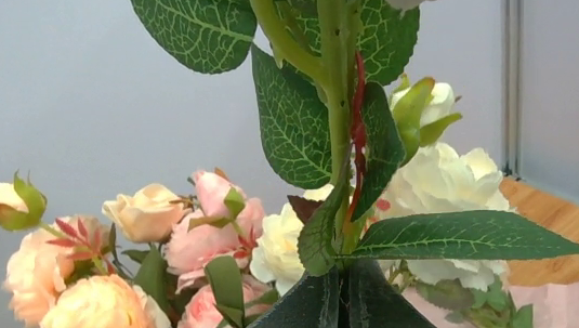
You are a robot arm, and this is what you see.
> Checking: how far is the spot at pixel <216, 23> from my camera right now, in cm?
11.1 cm
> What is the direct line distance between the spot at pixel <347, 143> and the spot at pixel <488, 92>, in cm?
92.3 cm
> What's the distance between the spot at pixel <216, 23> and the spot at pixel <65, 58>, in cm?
51.8 cm
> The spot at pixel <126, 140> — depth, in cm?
62.4 cm
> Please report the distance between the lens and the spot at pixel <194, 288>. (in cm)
29.9 cm
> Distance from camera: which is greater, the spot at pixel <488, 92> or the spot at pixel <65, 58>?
The spot at pixel <488, 92>
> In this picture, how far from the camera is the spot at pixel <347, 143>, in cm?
11.1 cm
